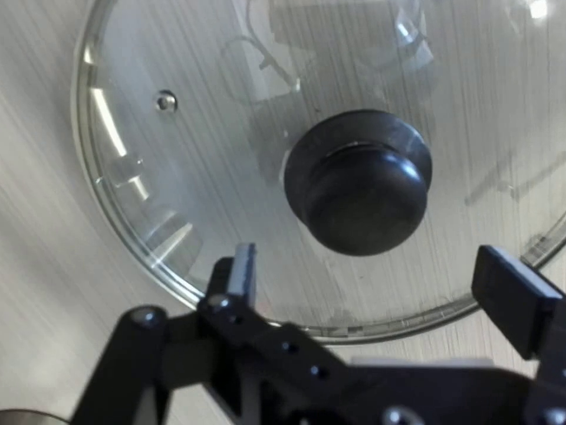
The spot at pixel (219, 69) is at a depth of 0.18 m.
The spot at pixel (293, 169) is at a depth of 0.18 m.
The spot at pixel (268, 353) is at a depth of 0.09 m.
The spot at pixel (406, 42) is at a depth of 0.17 m.
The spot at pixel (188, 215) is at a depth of 0.22 m.
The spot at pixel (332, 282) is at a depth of 0.24 m.
